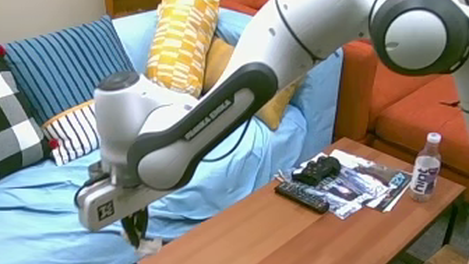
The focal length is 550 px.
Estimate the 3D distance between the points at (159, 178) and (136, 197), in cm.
19.6
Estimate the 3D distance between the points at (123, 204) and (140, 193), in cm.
3.7
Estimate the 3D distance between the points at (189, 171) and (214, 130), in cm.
7.7
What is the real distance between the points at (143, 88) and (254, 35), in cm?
20.8
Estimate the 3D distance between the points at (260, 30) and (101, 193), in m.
0.390
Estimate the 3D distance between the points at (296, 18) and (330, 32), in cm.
4.8
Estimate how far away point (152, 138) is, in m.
0.803
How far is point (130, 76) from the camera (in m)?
0.882
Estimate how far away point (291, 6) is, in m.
0.728
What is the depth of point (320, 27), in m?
0.722
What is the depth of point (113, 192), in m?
0.956
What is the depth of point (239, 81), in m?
0.751
